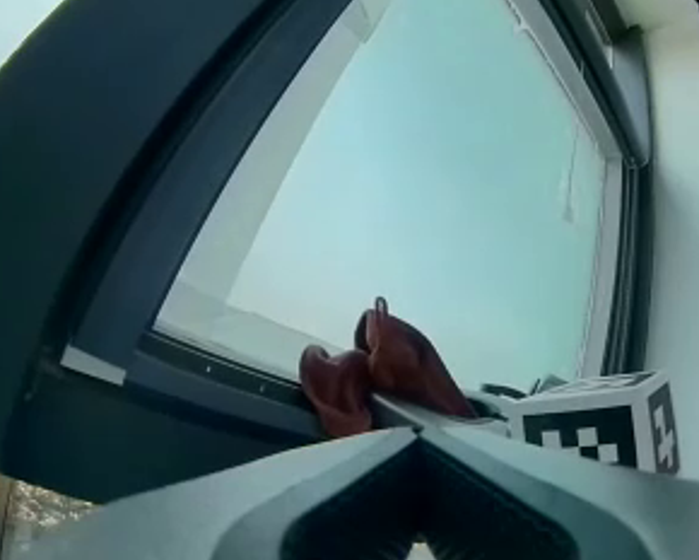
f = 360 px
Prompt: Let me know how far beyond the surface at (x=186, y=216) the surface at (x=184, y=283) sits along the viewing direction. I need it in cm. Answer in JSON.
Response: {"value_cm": 7.8}

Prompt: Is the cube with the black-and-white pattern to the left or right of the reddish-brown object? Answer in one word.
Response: Right

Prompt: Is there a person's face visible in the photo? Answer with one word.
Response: No

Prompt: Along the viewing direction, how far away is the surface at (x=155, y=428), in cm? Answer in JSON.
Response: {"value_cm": 19.5}

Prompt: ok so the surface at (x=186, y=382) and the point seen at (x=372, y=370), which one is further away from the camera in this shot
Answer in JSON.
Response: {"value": "point seen at (x=372, y=370)"}

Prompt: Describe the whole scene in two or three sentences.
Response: A gripper's pale jaws fill the bottom of the view, in front of a large dark-framed window or glass panel with a pale blue-green tint. A reddish-brown, leathery-looking object with a small loop on top sits just beyond the jaws. To its right is a white cube with black-and-white square marker patterns, and a pale wall runs along the right edge.

